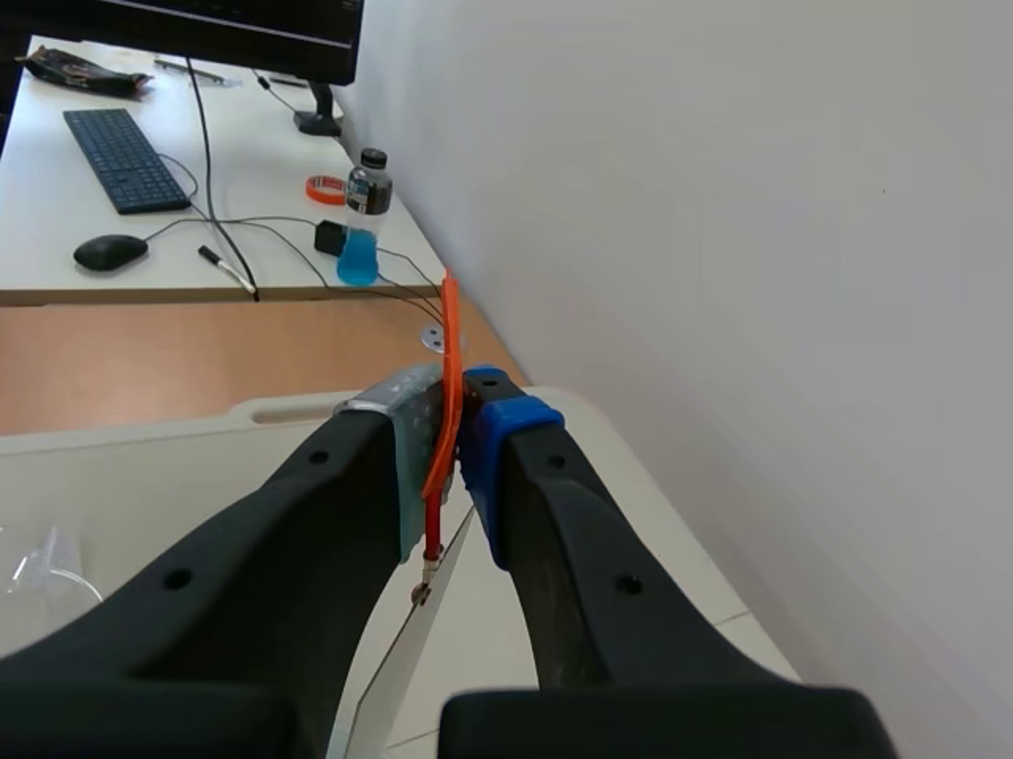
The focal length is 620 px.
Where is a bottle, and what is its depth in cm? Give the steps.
Location: (371, 185)
Edge pixels: (359, 285), (373, 149)
Span in the image = sqrt((373 - 359)^2 + (285 - 149)^2) = 137 px
True span: about 22.4 cm
Distance = focal length * true span / span in the image = 620 * 22.4 / 137 = 101.4 cm
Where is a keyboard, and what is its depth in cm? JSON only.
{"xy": [128, 166], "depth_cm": 108.1}
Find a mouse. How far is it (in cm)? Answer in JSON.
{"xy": [111, 252], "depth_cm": 88.4}
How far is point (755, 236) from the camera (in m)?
0.610
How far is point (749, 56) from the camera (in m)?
0.596
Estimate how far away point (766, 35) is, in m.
0.579
